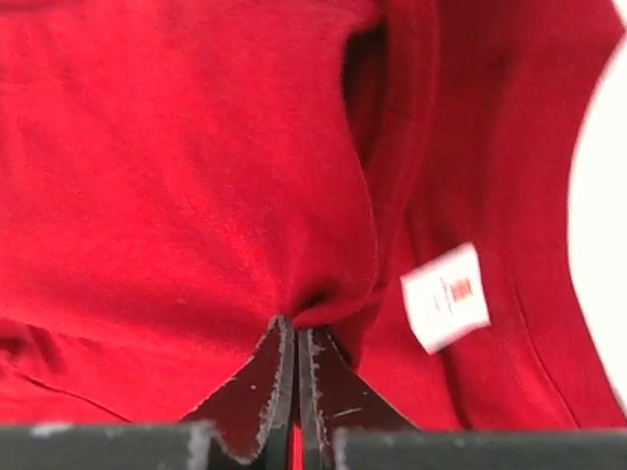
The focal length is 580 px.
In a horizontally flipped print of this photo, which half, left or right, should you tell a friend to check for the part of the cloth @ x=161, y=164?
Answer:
right
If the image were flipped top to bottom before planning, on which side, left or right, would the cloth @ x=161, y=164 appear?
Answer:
left
